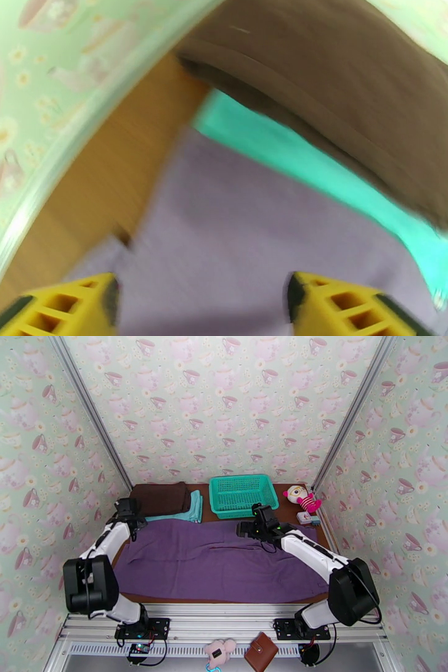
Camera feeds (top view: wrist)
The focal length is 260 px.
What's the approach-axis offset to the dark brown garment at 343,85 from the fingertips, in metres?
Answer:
around 0.134 m
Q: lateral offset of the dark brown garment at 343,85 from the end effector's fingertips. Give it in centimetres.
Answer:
right: 11.0 cm
